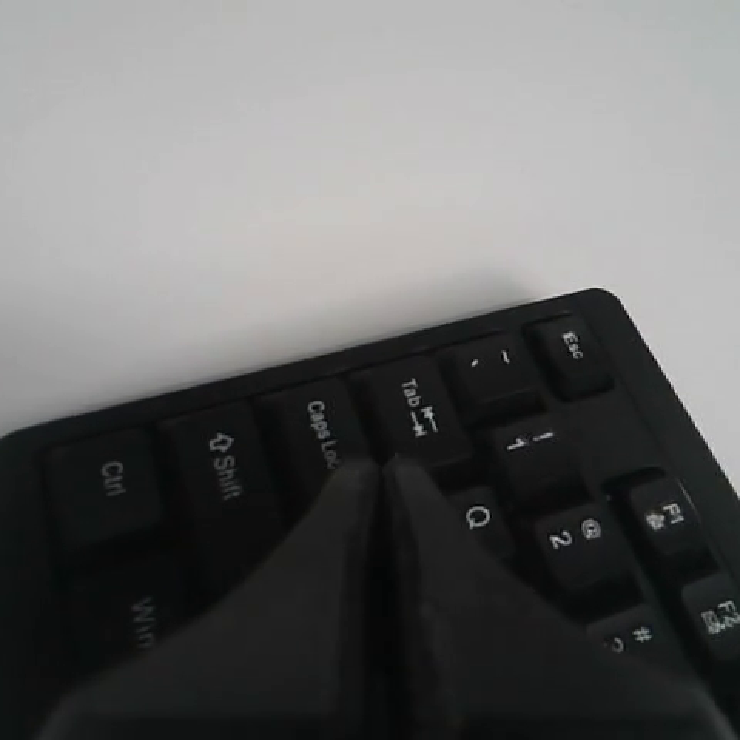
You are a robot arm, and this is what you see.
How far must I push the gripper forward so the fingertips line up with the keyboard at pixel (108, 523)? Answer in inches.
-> 0.3 inches
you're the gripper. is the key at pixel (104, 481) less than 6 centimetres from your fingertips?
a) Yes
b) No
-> a
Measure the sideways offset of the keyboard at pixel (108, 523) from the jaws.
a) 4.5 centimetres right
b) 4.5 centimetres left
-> b
